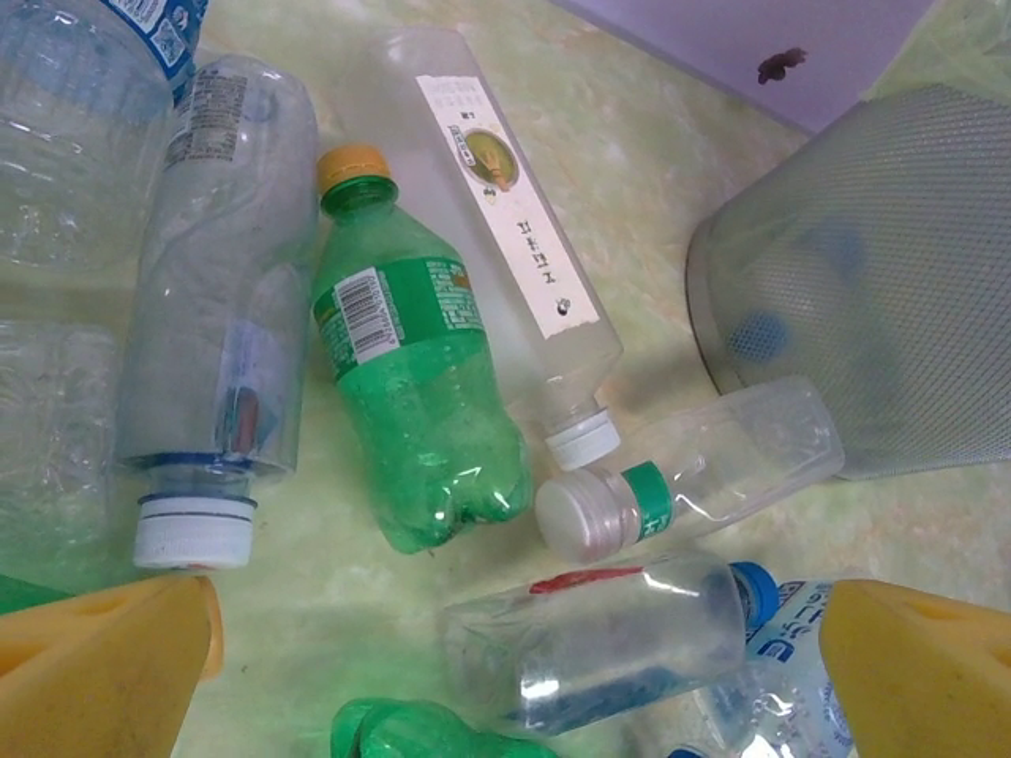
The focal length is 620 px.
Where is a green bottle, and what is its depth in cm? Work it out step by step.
Location: (414, 397)
Edges: (333, 364), (481, 319)
Span in the image = √((481 - 333)² + (364 - 319)²) = 155 px
True span ≈ 5.7 cm
Distance = focal length × true span / span in the image = 620 × 5.7 / 155 = 22.8 cm
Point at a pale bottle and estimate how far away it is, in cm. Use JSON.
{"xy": [506, 255], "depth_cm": 25.1}
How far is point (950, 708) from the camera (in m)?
0.067
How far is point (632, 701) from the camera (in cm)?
22.2
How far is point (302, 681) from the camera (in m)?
0.214
